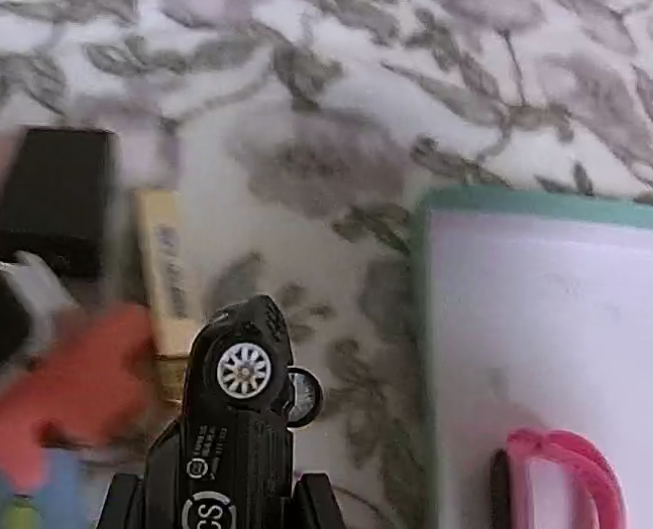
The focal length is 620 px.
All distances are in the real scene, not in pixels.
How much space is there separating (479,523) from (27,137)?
0.713 feet

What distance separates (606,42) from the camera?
330mm

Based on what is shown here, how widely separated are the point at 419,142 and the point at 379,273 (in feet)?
0.22

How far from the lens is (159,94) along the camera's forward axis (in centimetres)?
26.0

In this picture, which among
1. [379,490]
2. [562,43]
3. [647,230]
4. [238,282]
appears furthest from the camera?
[562,43]

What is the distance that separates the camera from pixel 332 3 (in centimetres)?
29.9

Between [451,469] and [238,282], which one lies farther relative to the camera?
[238,282]

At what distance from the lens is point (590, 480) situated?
0.20 metres

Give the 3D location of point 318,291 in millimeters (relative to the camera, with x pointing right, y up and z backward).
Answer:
(-3, -10, -231)

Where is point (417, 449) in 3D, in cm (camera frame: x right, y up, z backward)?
(3.3, -6.4, -21.1)

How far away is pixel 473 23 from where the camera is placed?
0.31m

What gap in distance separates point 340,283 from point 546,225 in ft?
0.30

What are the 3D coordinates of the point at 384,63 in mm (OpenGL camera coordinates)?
(30, 96, -287)

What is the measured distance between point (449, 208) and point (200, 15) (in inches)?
6.05

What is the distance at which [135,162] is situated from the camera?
244 millimetres

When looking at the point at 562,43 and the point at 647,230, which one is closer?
the point at 647,230

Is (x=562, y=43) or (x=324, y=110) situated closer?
(x=324, y=110)

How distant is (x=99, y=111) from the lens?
25.2 cm

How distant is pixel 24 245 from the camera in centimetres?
19.8

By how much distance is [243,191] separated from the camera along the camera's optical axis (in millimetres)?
245

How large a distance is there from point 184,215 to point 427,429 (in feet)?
0.40

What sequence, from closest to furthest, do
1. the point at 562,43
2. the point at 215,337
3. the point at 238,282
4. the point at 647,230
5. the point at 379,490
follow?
the point at 215,337 < the point at 379,490 < the point at 238,282 < the point at 647,230 < the point at 562,43

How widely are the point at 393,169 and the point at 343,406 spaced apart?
103 mm
